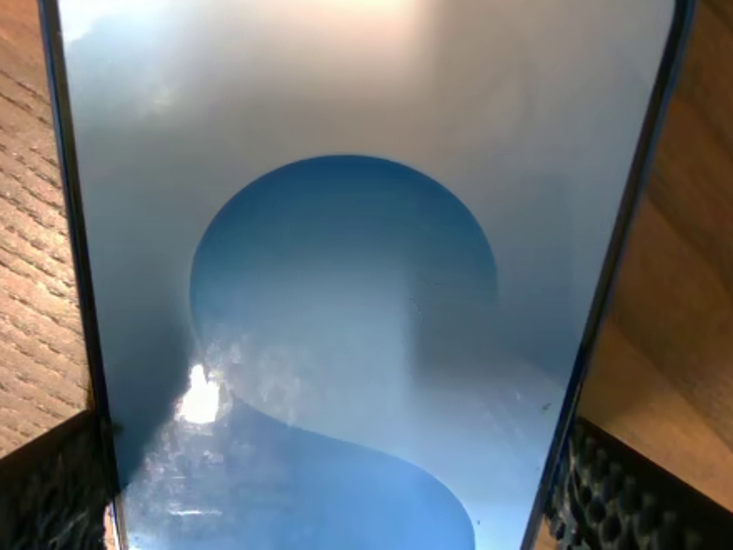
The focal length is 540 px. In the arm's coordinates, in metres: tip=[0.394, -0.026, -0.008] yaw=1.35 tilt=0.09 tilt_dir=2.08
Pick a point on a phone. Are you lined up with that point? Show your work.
Phone: pixel (357, 122)
Spot straight below the gripper: (328, 442)
Gap right in the image ≈ 0.003 m
Gap up in the image ≈ 0.056 m
Image right, in the arm's axes = (cos(yaw), sin(yaw)) = (cos(1.35), sin(1.35)) = (0.219, 0.976)
Image up, in the arm's axes = (-sin(yaw), cos(yaw)) = (-0.976, 0.219)
Move = gap right × image right + gap up × image up = 0.003 × (0.219, 0.976) + 0.056 × (-0.976, 0.219) = (-0.054, 0.015) m
Goal = tip + move = (0.394, -0.026) + (-0.054, 0.015) = (0.340, -0.011) m
Distance to move = √((-0.054)² + 0.015²) = 0.056 m
Lined up (within 0.02 m)? 0.056 ≥ 0.02, so no
